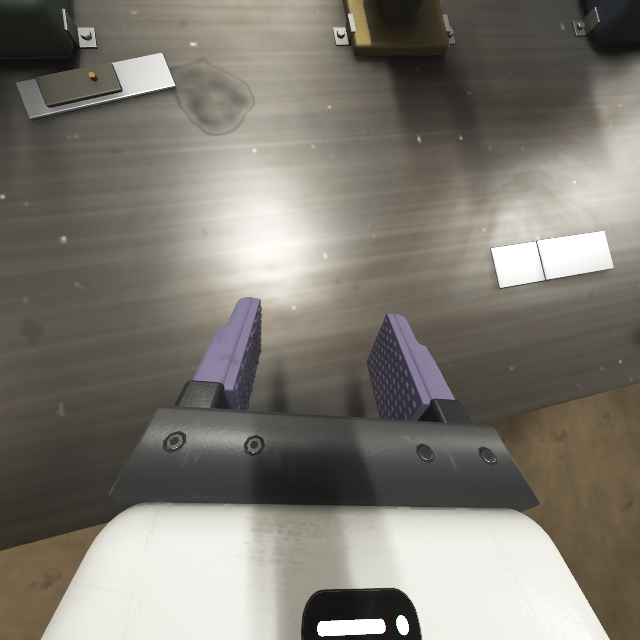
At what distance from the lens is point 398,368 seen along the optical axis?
0.10 m

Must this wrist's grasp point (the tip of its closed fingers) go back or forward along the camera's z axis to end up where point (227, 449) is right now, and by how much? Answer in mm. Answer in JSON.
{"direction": "back", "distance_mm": 76}

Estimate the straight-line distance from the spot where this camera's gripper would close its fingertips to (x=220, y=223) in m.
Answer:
0.19

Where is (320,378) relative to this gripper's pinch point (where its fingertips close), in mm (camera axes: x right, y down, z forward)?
(1, 53, 115)

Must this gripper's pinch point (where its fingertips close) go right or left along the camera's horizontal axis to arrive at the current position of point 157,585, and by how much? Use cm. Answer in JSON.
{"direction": "left", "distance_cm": 2.5}

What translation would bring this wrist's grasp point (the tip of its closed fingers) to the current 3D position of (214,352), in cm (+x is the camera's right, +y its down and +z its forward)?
(-3.7, 0.4, -4.7)

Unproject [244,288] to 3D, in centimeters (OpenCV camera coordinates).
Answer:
(-7.7, -3.2, 24.4)

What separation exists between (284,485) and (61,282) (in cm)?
29.7

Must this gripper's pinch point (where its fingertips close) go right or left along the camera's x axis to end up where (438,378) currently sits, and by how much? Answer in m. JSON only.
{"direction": "right", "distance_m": 0.046}

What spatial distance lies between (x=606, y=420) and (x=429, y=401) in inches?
78.82

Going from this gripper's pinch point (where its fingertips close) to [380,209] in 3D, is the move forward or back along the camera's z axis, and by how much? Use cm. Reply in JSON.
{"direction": "forward", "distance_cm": 13.9}

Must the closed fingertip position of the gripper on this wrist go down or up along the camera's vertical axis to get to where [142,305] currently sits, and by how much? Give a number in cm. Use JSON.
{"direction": "up", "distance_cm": 2.1}

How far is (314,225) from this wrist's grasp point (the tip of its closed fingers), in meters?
0.17

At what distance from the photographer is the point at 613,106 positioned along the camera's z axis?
12.86 inches

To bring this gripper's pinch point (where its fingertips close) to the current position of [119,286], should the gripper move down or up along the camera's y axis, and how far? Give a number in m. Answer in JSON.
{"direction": "up", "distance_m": 0.039}

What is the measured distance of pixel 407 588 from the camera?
0.04 meters

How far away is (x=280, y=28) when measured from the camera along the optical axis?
10.74 inches

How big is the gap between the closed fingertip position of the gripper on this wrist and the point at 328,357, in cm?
12.2

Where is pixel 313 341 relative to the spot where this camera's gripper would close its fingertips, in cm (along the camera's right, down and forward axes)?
(-0.7, 1.5, 11.7)

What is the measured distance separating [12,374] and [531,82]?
25.99 inches
